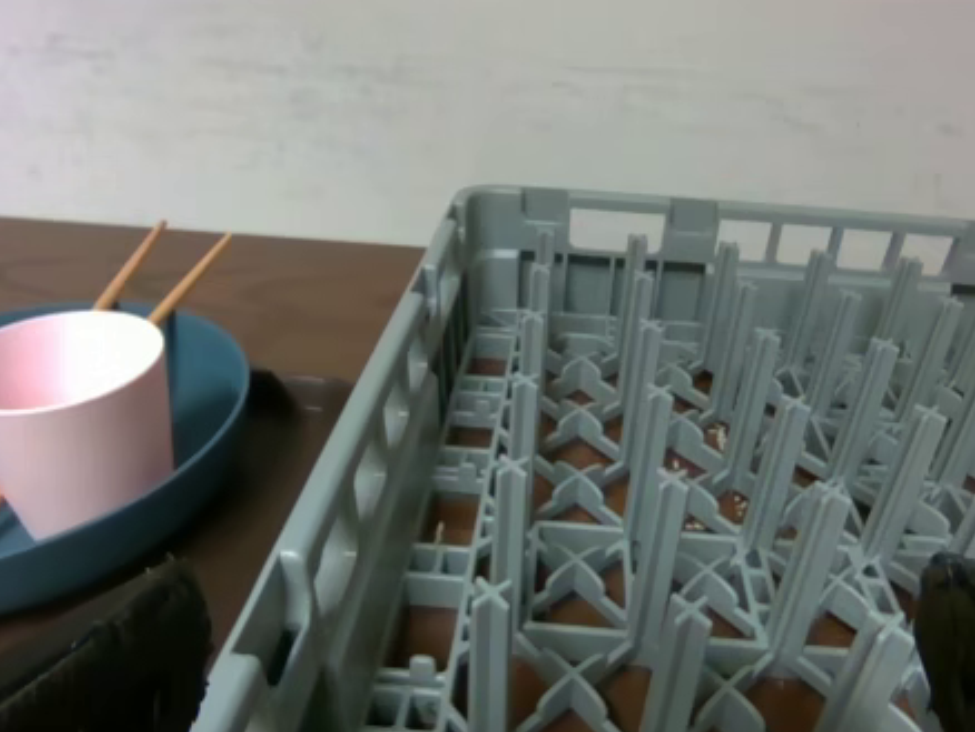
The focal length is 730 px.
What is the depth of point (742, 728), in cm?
24.4
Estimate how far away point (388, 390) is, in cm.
27.0
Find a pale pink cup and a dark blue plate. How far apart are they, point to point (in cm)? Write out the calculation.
Pale pink cup: at (50, 386), depth ≈ 30.2 cm
Dark blue plate: at (10, 572), depth ≈ 24.9 cm
Gap in the image plane ≈ 6.7 cm
Depth gap = 30.2 - 24.9 = 5.3 cm
Straight-line distance = √(gap in the image plane² + depth gap²) = √(6.7² + 5.3²) = 8.5 cm
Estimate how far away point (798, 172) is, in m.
0.569
